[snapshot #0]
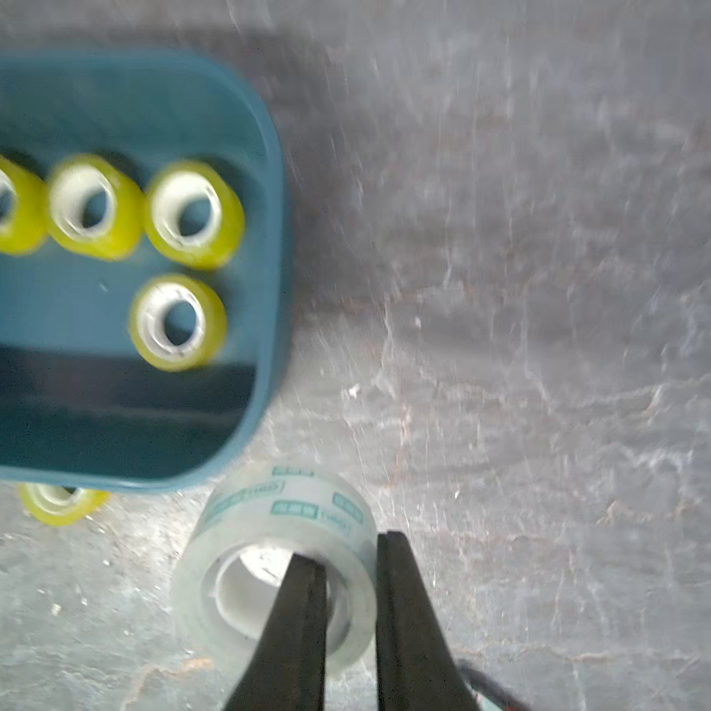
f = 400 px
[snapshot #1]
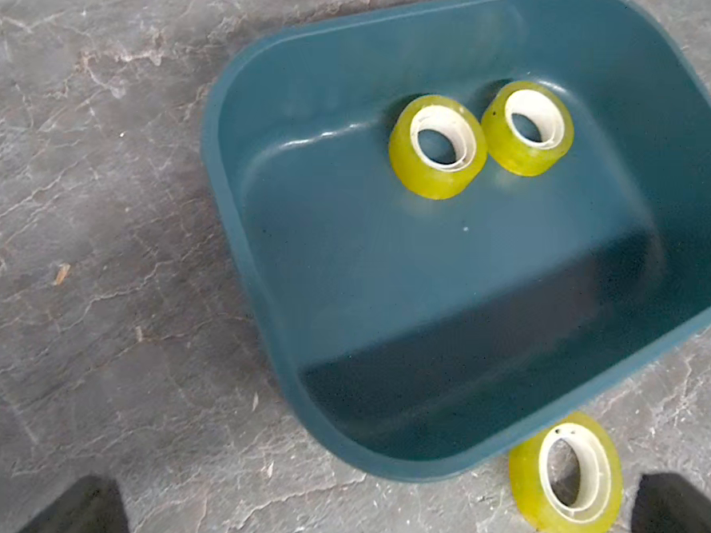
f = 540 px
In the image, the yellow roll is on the right.
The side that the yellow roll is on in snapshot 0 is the left.
